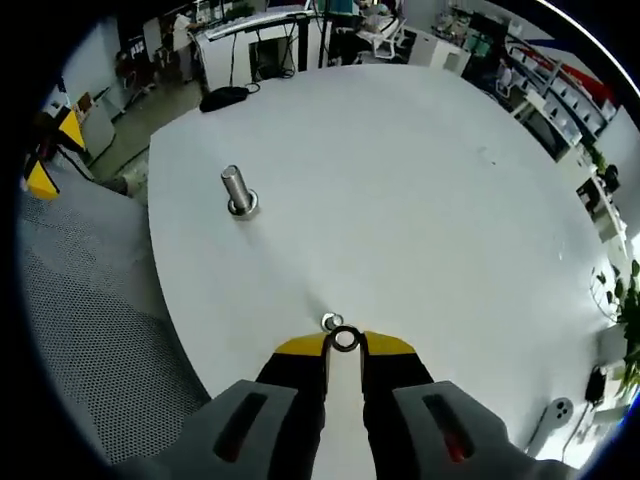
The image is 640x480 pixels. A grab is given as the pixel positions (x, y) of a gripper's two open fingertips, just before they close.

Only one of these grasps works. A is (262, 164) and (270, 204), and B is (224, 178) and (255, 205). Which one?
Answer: B

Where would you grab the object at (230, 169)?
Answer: [[221, 201], [255, 183]]

